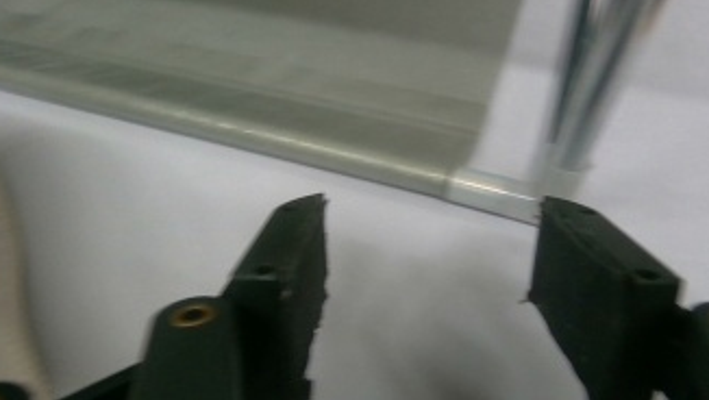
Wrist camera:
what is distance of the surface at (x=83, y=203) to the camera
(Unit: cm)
16.2 centimetres
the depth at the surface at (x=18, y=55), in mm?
210 millimetres
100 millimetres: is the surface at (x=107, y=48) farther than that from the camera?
yes
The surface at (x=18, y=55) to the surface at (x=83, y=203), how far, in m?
0.094 metres
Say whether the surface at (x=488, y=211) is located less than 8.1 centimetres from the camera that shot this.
no
